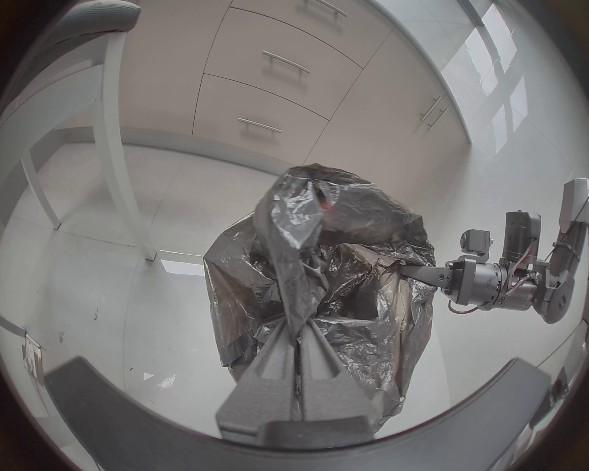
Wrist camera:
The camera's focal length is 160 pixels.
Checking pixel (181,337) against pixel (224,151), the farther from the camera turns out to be pixel (224,151).
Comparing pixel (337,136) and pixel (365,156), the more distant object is pixel (365,156).
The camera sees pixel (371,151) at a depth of 24.5 in.
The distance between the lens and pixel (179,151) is 21.5 in.
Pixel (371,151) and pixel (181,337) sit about 35.9 in from each other.
